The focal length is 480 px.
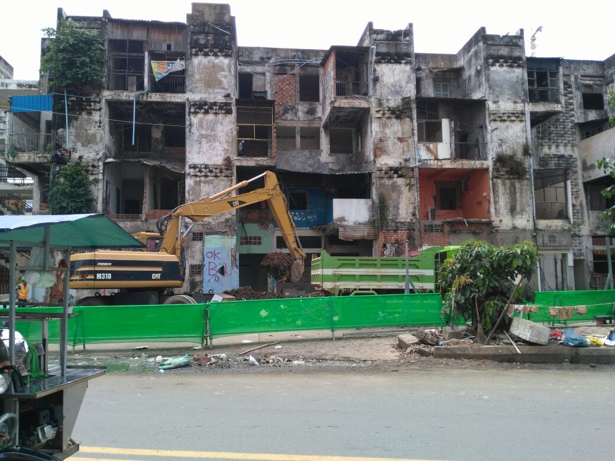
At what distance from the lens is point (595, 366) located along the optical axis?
9523mm

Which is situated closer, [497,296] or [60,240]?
[60,240]

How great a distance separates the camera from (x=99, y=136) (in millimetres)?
23594

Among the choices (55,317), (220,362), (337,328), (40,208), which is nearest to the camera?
(55,317)

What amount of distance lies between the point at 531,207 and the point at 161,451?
80.8ft

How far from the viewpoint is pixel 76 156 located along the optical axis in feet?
76.6

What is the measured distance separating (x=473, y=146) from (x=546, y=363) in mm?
19466

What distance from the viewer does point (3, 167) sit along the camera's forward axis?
30.8 meters

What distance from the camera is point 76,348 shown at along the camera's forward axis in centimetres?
1130

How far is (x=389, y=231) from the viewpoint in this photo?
24328mm

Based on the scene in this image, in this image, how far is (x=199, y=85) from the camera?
24328 millimetres

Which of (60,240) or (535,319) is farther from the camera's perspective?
(535,319)

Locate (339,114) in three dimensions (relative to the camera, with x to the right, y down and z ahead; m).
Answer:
(1.69, -6.19, 25.62)

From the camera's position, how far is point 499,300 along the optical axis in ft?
33.0

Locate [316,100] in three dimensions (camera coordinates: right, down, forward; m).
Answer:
(0.49, -7.51, 27.55)

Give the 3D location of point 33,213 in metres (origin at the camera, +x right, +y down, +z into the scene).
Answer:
(-13.70, -0.87, 23.91)

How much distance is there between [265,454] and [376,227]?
2035 cm

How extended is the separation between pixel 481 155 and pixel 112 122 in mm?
19583

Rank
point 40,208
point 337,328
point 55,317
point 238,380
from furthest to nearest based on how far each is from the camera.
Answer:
1. point 40,208
2. point 337,328
3. point 238,380
4. point 55,317

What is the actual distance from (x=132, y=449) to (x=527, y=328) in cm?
810

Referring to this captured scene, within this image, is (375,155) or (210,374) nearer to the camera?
(210,374)

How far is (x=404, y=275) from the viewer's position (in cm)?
1628

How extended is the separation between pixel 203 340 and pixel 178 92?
17083 mm
